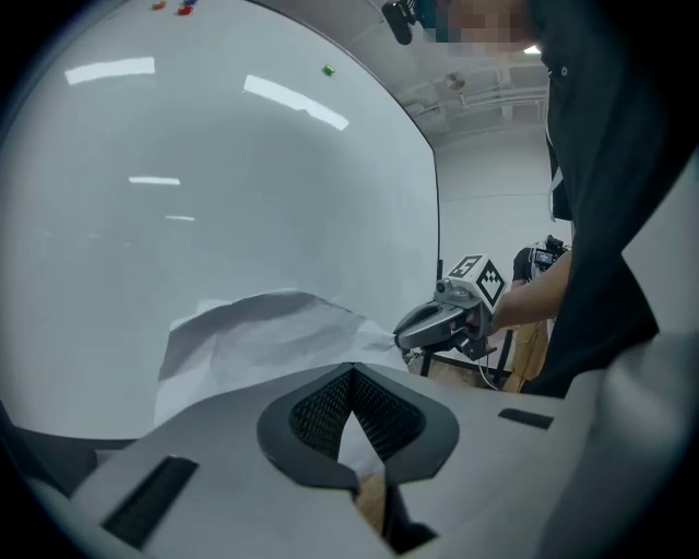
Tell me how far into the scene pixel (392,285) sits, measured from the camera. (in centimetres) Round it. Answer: 41 centimetres
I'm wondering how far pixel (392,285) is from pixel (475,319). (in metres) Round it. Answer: 0.23 metres
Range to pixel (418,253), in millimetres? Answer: 524 millimetres
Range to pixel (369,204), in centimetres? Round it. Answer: 33 centimetres
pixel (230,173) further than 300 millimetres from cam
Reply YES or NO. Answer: NO
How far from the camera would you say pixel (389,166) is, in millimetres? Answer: 378 millimetres
